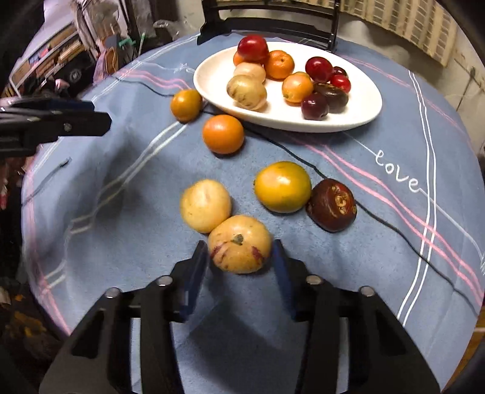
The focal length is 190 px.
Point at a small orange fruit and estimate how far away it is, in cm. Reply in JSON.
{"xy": [223, 133], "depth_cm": 15.3}
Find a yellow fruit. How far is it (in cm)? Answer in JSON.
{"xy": [283, 185], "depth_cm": 12.1}
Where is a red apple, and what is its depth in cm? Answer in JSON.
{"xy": [319, 67], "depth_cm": 17.7}
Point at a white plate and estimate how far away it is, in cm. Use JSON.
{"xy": [214, 71], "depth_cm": 23.1}
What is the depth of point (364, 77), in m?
0.19
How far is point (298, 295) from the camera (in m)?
0.07
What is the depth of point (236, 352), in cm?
9.7
